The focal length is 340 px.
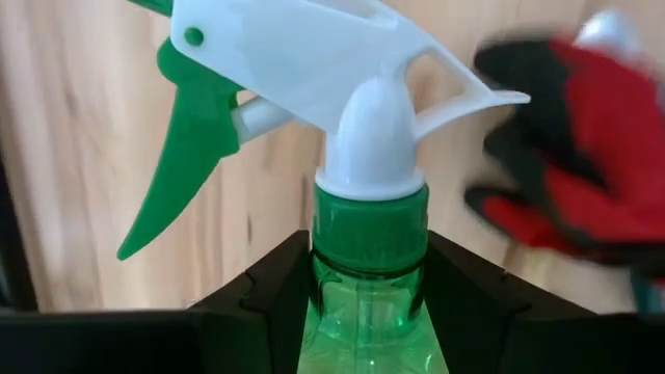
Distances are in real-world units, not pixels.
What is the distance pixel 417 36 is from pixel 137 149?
0.238 m

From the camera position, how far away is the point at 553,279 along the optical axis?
23.3cm

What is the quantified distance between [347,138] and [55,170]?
0.289 metres

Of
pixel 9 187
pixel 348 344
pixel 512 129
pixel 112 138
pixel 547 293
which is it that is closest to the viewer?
pixel 547 293

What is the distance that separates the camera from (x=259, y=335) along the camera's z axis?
0.187ft

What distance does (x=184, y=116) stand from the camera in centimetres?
7.7

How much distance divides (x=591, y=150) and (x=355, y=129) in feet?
0.379

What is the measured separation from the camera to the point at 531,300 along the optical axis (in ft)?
0.202

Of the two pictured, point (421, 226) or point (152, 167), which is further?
point (152, 167)

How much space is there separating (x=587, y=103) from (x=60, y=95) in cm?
31.7

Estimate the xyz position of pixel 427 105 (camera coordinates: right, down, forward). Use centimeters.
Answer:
(5.7, -5.2, 20.8)

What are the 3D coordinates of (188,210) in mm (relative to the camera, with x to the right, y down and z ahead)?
(-111, 15, 255)

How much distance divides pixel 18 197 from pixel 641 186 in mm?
408

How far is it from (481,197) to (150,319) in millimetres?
202

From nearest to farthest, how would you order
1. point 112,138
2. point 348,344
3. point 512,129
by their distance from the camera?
point 348,344 < point 512,129 < point 112,138

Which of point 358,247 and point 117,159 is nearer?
point 358,247

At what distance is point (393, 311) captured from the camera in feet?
0.278

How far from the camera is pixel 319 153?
0.227 metres

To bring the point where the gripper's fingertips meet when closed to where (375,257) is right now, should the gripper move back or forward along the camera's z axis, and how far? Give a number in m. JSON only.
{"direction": "back", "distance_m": 0.029}

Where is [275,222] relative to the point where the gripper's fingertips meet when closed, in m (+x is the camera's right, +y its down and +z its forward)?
(-0.054, 0.005, 0.139)

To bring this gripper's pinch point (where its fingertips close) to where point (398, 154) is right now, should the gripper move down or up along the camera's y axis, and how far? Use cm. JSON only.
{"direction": "up", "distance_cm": 2.7}

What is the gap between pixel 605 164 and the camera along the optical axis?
0.134 metres

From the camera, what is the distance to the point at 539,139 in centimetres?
14.4

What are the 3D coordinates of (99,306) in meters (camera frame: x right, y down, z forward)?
(-0.211, 0.105, 0.298)

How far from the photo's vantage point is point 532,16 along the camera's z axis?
186 millimetres

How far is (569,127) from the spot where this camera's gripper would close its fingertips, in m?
0.098
